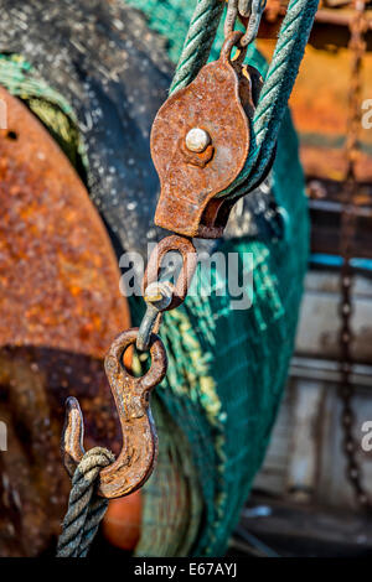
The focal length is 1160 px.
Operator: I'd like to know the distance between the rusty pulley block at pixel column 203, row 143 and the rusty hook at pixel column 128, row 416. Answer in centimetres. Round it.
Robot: about 33 centimetres
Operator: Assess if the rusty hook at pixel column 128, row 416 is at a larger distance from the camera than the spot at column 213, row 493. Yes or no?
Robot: no
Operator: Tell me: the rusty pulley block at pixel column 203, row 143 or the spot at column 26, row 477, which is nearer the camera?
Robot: the rusty pulley block at pixel column 203, row 143
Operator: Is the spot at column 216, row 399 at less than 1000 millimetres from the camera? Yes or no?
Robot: no
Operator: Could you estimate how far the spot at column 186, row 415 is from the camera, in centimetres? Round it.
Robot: about 192 centimetres
